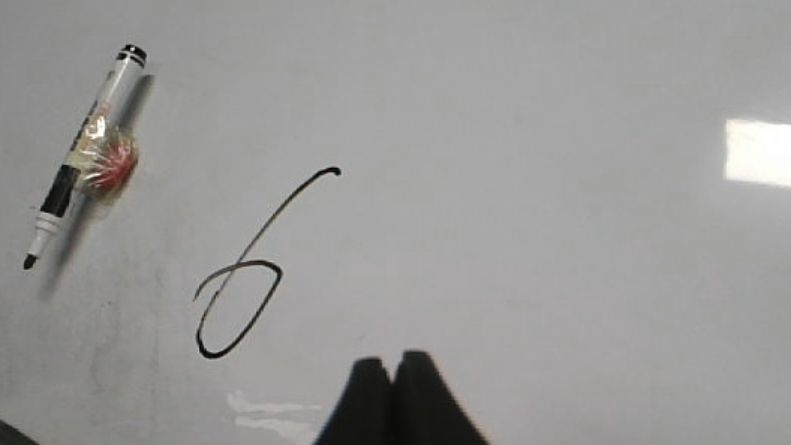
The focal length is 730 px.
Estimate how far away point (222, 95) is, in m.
0.42
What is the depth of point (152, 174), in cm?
41.5
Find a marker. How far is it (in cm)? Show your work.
Location: (132, 59)
Edge pixels: (24, 266), (137, 49)
Apparent span = sqrt((137 - 24)**2 + (266 - 49)**2) = 245 px
Real span ~ 14.1 cm
Depth = focal length * real span / apparent span = 730 * 14.1 / 245 = 42.0 cm
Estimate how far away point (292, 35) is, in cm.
41.9
